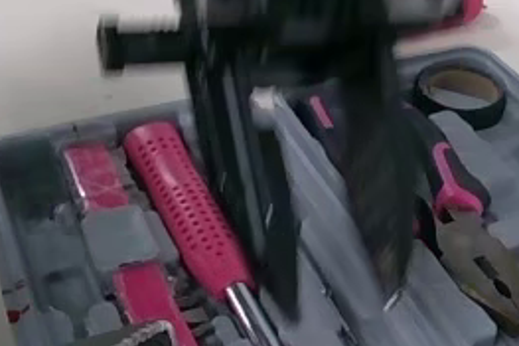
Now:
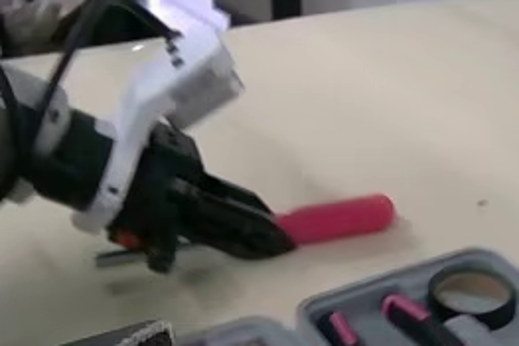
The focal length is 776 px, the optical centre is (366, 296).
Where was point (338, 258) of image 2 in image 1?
hidden
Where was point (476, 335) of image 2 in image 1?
[460, 130]
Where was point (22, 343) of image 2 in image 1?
out of view
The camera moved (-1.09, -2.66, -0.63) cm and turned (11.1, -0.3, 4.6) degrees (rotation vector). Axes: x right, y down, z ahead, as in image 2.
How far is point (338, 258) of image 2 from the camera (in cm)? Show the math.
Same point in image 1: hidden, so can't triangulate
Depth: about 43.0 cm
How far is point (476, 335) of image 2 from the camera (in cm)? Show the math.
Same point in image 1: (460, 130)
Lens distortion: small
Corrected for the turn = (460, 130) rotated by (-11.1, 0.3, -4.6) degrees = (455, 276)
Disparity in y = 276 - 335 = -59 px
Pixels from centre = 276 - 296 = -20 px
Depth = (focal length * move down - pixels from centre * move ahead) / disparity = (776 * (-2.66) - (-20) * (-0.63)) / (-59) = (-2064.16 - 12.6) / (-59) = -2076.76 / (-59) = 35.2 cm
